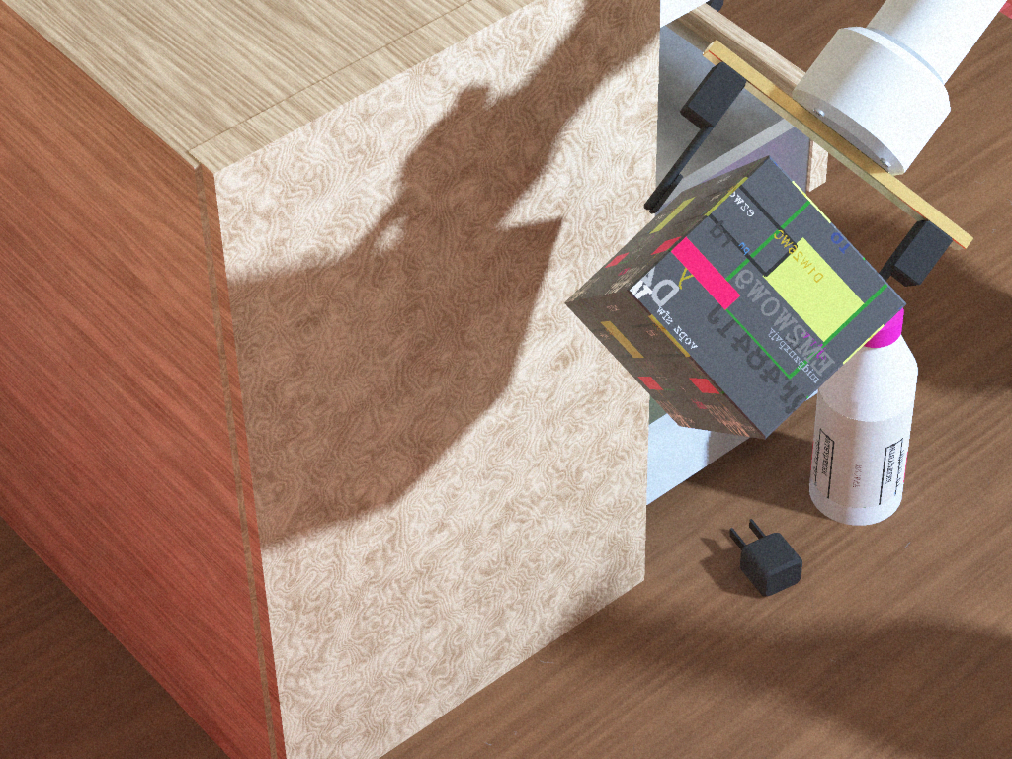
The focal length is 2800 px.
Prompt: How far back from the lens is the plug near x=768, y=561, in m? Roughly is fine.
Response: 1.5 metres.

Prompt: How far away from the viewer does the point at x=887, y=206 sit, in m? Roughly is fine.
Response: 1.7 metres.

Prompt: dist the plug near x=768, y=561 to the bottle near x=865, y=431, in m? Roughly is fine.
Response: 0.1 metres.

